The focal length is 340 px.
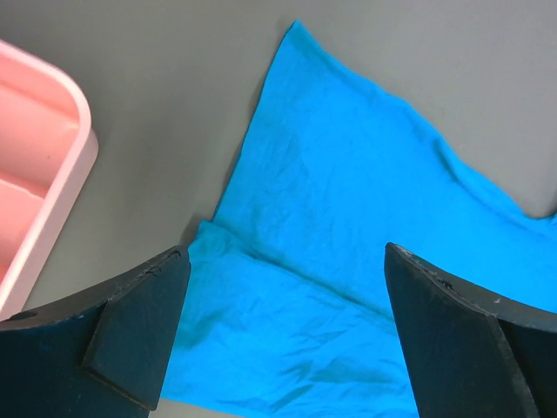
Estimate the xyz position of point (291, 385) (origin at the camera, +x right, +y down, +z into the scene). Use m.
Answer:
(0.008, 0.152, 0.293)

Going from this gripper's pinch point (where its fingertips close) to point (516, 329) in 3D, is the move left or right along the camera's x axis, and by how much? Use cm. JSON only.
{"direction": "right", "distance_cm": 4.2}

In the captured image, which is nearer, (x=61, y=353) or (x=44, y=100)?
(x=61, y=353)

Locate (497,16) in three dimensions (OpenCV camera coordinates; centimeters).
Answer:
(24.1, -21.7, 37.8)

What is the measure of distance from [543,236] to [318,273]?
0.29 m

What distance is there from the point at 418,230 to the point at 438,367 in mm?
269

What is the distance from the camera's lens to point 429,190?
1.150 ft

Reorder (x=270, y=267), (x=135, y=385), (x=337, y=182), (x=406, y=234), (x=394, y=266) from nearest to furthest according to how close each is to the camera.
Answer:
(x=135, y=385) → (x=394, y=266) → (x=270, y=267) → (x=337, y=182) → (x=406, y=234)

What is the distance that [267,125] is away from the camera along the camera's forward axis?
0.964ft

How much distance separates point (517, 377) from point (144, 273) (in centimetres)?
9.9

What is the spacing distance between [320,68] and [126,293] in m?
0.28

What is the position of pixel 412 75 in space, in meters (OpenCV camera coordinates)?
(0.131, -0.136, 0.343)

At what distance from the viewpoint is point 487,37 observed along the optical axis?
37.4cm

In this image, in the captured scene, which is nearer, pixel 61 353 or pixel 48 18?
pixel 61 353

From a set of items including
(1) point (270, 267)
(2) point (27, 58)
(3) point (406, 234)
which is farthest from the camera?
(3) point (406, 234)

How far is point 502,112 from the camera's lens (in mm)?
383

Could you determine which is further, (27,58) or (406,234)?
(406,234)

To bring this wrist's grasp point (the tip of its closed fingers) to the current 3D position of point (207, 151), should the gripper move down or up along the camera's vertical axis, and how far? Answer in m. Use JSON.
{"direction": "up", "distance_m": 0.067}

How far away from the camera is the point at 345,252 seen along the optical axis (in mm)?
319

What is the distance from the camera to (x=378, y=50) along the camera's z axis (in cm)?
32.9

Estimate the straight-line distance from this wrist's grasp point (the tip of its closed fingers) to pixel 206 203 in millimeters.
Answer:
146

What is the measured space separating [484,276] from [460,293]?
34.1 cm

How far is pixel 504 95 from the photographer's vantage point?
0.38m

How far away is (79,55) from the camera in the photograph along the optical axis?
0.812 ft

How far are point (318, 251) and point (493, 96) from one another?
0.27 metres

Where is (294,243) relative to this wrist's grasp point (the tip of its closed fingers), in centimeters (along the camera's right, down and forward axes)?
(0.9, 1.1, 15.3)

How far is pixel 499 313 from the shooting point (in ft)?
0.24
